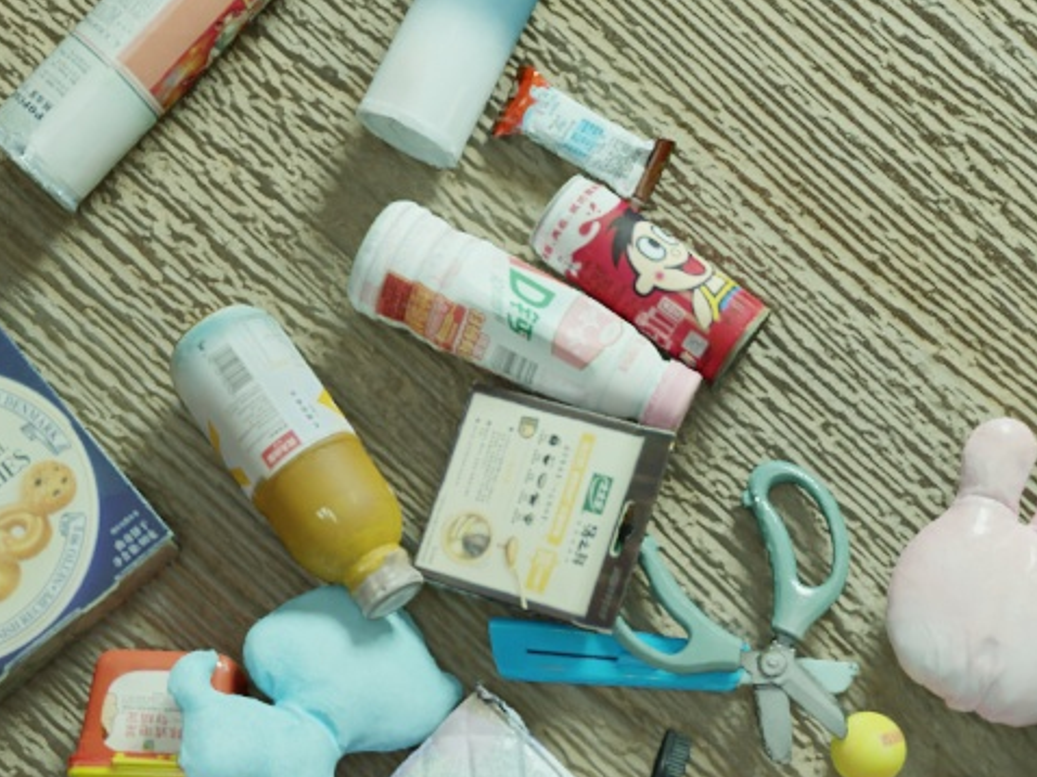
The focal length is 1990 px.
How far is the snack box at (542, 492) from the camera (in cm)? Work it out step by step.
Edge pixels: (444, 475), (644, 536)
Actual span ≈ 11.3 cm
Span in the image = √((644 − 444)² + (536 − 475)²) = 209 px
Depth = focal length × actual span ÷ span in the image = 1990 × 11.3 ÷ 209 = 107.6 cm
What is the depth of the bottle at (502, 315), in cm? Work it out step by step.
Edge pixels: (362, 246), (691, 406)
Actual span ≈ 20.1 cm
Span in the image = √((691 − 362)² + (406 − 246)²) = 366 px
Depth = focal length × actual span ÷ span in the image = 1990 × 20.1 ÷ 366 = 109.3 cm
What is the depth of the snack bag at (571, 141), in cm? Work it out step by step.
Edge pixels: (508, 99), (662, 172)
Actual span ≈ 9.7 cm
Span in the image = √((662 − 508)² + (172 − 99)²) = 170 px
Depth = focal length × actual span ÷ span in the image = 1990 × 9.7 ÷ 170 = 113.5 cm
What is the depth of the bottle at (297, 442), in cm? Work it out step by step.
Edge pixels: (202, 321), (400, 610)
Actual span ≈ 19.0 cm
Span in the image = √((400 − 202)² + (610 − 321)²) = 350 px
Depth = focal length × actual span ÷ span in the image = 1990 × 19.0 ÷ 350 = 108.0 cm
